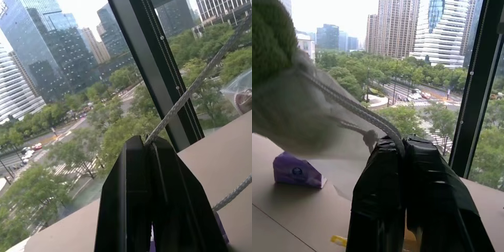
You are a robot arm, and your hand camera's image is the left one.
Operator: How far does the camera sit from the spot at pixel (243, 92) (inches)? Answer in JSON.
Robot: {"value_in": 32.6}
Operator: Is the spot at pixel (125, 151) nearer the camera than the spot at pixel (154, 65) is? Answer in JSON.
Robot: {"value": true}
Operator: What's the range from the camera to the spot at pixel (230, 96) (inches)? Answer in JSON.
Robot: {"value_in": 32.7}
Operator: Out of the spot at pixel (118, 165) and the spot at pixel (156, 70), which is closer in? Answer in JSON.
Robot: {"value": "spot at pixel (118, 165)"}
Operator: From where this photo was taken, how far away is the spot at pixel (172, 77) (inches)? Answer in JSON.
Robot: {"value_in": 28.6}
Operator: What's the distance between the spot at pixel (243, 92) and the spot at pixel (156, 70) (inches)? Answer in JSON.
Robot: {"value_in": 15.0}
